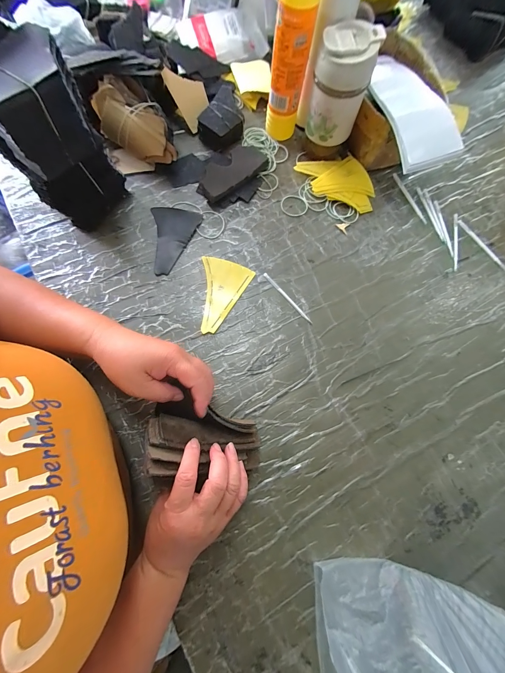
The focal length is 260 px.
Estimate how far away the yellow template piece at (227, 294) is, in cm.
41.5
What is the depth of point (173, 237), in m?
0.432
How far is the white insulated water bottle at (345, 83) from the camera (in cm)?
40.2
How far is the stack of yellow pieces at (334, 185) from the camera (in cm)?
47.2
